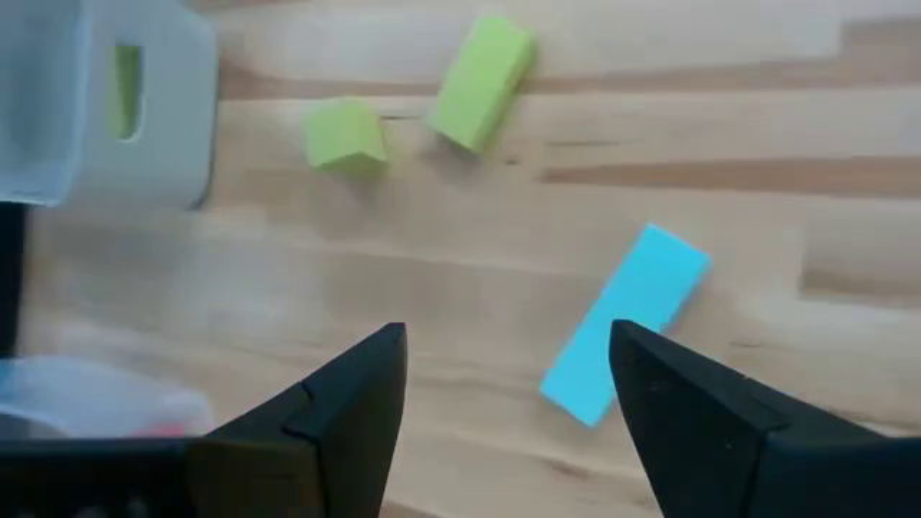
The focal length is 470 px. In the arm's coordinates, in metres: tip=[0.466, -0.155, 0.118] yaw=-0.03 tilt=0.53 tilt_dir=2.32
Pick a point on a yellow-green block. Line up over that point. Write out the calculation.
Yellow-green block: pixel (494, 62)
Going straight down, the gripper lands at: (589, 301)
Error right in the image: about -0.041 m
Error up in the image: about 0.113 m
Image right, in the arm's axes = (cos(yaw), sin(yaw)) = (cos(-0.03), sin(-0.03)) = (1.000, -0.030)
Image up, in the arm's axes = (-sin(yaw), cos(yaw)) = (0.030, 1.000)
Move = error right * image right + error up * image up = -0.041 * (1.000, -0.030) + 0.113 * (0.030, 1.000) = (-0.038, 0.114) m
New position = tip + move = (0.466, -0.155) + (-0.038, 0.114) = (0.428, -0.041) m
Length of the move = sqrt((-0.038)^2 + 0.114^2) = 0.120 m
Lined up already (within 0.02 m)? 0.120 >= 0.02, so no
